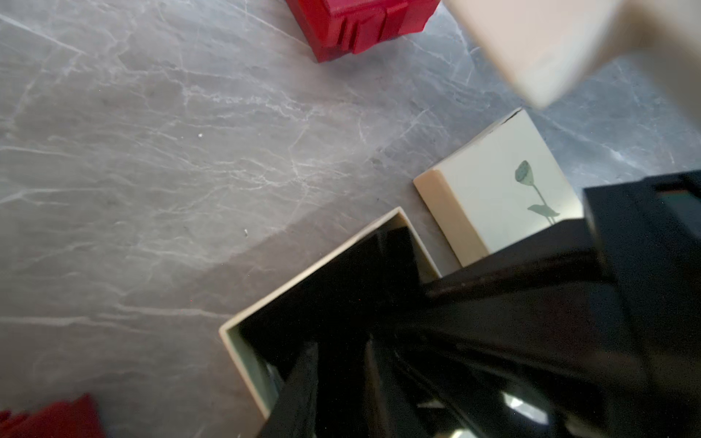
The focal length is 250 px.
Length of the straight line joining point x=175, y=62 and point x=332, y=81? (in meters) 0.085
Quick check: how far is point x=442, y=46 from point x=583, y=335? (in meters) 0.199
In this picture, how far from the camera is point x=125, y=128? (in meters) 0.118
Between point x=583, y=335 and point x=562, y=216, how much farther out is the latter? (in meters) 0.106
